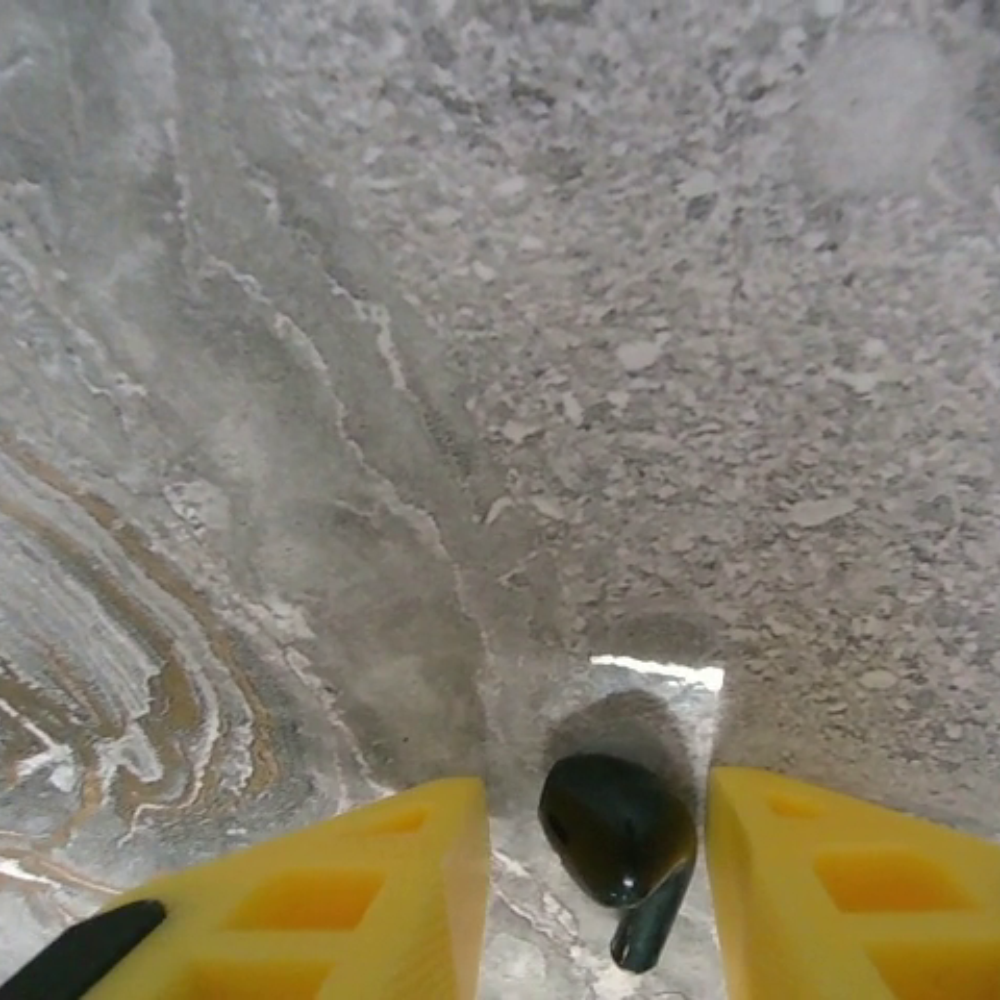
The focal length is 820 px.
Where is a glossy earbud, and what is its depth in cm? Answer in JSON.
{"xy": [619, 832], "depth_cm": 8.6}
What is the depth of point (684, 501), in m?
0.079
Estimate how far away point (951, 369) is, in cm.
7.1
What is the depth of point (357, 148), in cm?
6.9
